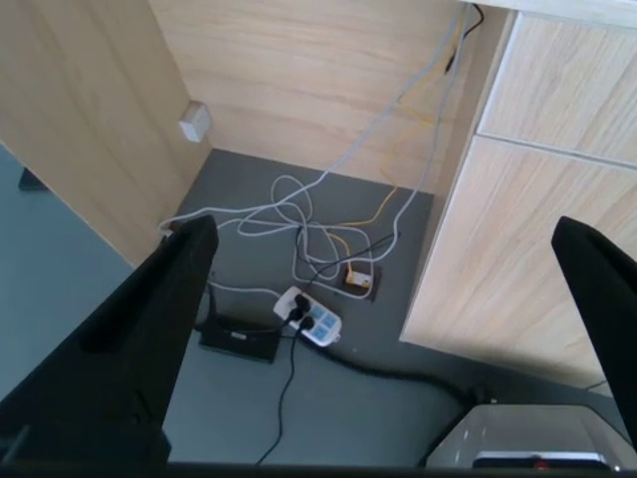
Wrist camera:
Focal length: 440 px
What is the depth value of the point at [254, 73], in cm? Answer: 104.7 cm, roughly.
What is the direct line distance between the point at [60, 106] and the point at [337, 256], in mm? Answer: 661 mm
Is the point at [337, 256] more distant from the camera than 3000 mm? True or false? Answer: False
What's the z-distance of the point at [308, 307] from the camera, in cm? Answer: Maybe 105.9 cm.
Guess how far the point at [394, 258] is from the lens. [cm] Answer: Approximately 113.2 cm.
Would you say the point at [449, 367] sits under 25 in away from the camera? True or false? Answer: False
